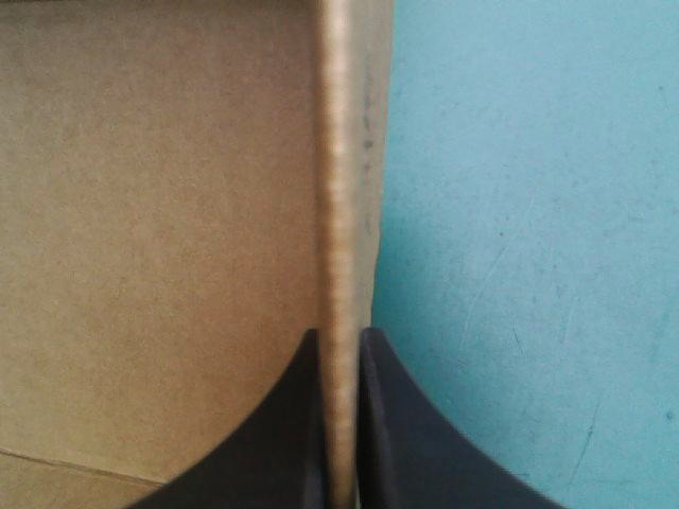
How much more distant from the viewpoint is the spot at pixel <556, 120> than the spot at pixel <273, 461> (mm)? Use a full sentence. Relative to the camera, the spot at pixel <556, 120> is deeper than the spot at pixel <273, 461> by 229mm.
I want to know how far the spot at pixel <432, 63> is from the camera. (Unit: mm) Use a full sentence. The range from the camera to the spot at pixel <432, 63> is 321mm.
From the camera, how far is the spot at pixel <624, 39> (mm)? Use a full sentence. The z-distance from the camera to the spot at pixel <624, 39> is 303mm.
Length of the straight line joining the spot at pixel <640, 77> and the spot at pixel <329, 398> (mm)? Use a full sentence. Measured in 3D, the distance from the spot at pixel <640, 77> to the spot at pixel <329, 398> is 290mm.
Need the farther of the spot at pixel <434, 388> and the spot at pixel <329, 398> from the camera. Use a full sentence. In this photo, of the spot at pixel <434, 388> and the spot at pixel <329, 398>, the more distant one is the spot at pixel <434, 388>.
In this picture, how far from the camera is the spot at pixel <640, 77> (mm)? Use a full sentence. The z-distance from the camera to the spot at pixel <640, 77> is 296mm.
